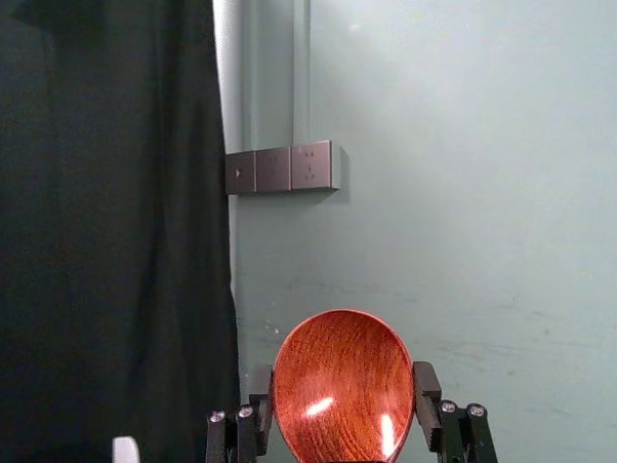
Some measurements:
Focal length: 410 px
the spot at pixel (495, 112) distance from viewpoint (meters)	0.615
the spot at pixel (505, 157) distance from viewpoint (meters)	0.610
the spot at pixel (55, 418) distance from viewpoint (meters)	0.714
